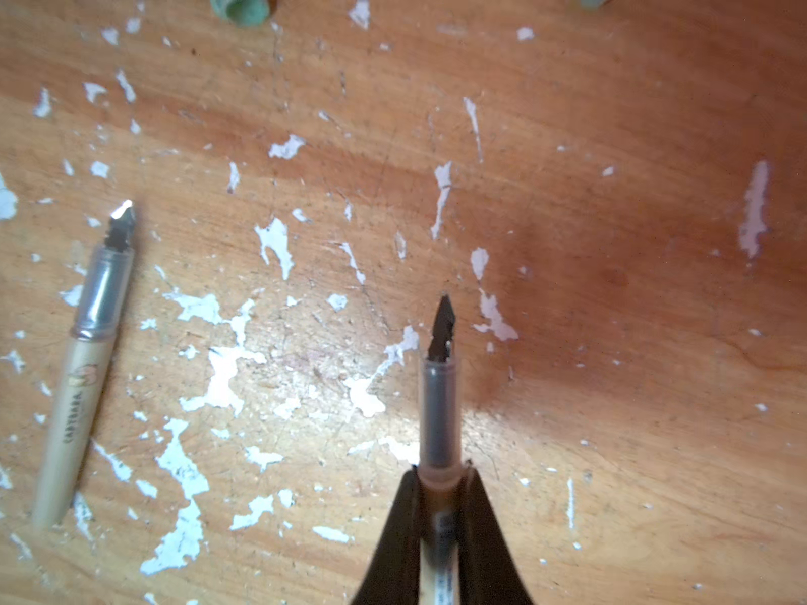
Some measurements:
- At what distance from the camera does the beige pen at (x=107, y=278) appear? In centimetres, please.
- 11.3 cm, roughly.
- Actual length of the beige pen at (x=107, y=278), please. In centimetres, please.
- around 12.7 cm
